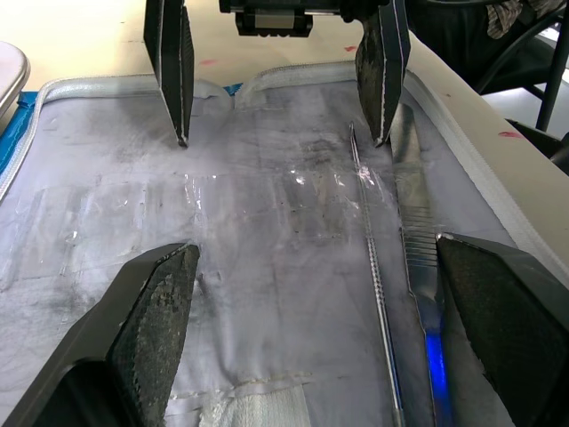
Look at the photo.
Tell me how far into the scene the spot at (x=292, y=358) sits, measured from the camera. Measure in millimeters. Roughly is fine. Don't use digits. Ninety millimetres.
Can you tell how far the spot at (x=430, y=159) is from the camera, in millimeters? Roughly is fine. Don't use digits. One hundred thirty-three millimetres.
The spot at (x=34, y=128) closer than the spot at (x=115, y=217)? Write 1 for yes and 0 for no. 0
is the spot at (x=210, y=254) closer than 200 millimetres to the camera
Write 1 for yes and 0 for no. 1
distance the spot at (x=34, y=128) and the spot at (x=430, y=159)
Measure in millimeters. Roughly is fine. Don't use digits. One hundred seventy-two millimetres.
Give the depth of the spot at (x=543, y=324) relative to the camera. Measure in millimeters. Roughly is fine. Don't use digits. Sixty millimetres.
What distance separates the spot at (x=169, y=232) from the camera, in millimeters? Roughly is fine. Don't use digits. One hundred nineteen millimetres.
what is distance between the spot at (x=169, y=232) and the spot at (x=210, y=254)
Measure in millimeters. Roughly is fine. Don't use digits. Eighteen millimetres.
